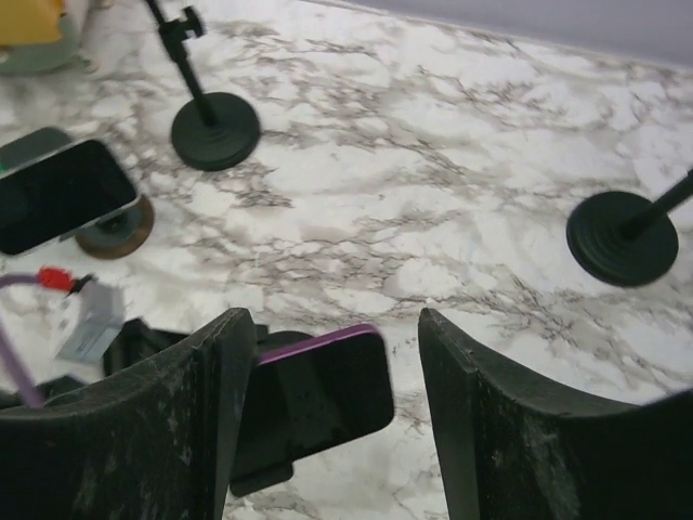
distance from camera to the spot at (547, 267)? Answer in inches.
18.1 inches

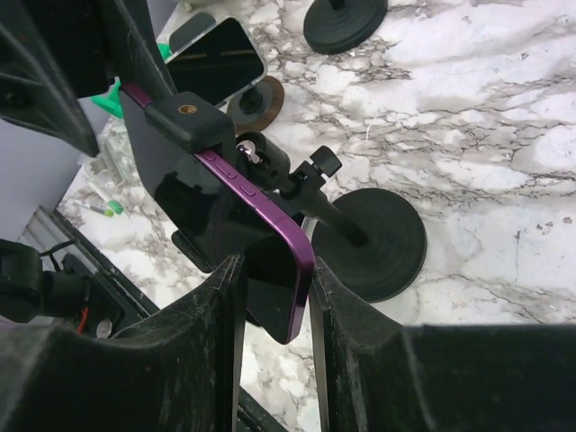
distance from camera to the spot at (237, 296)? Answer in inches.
4.4 inches

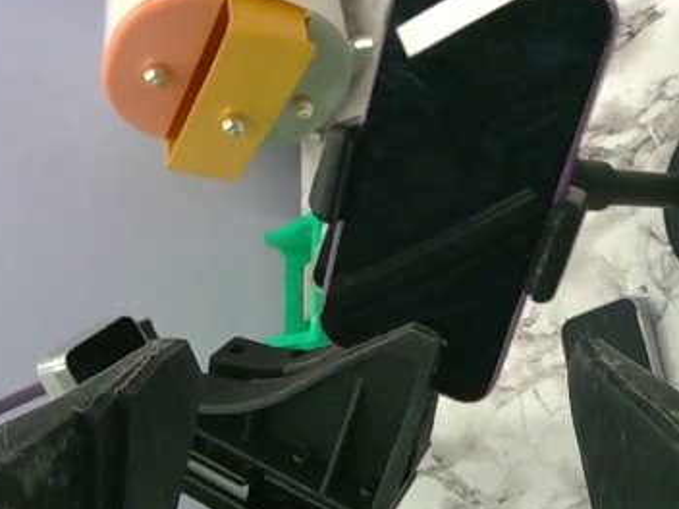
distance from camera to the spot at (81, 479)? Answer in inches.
4.0 inches

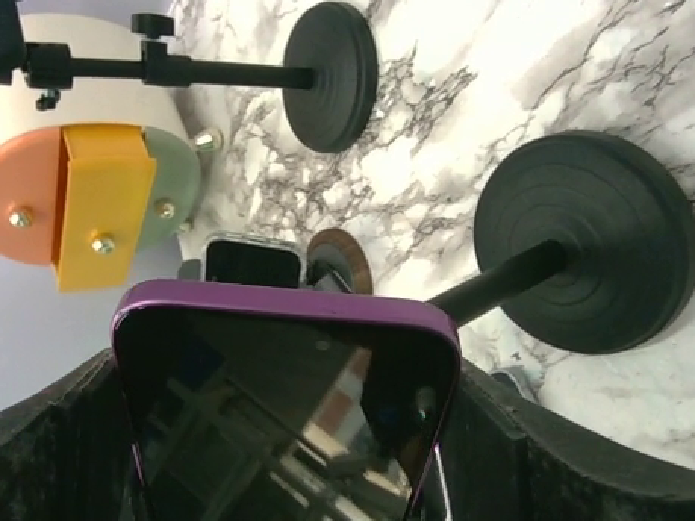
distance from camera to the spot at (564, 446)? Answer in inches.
3.4 inches

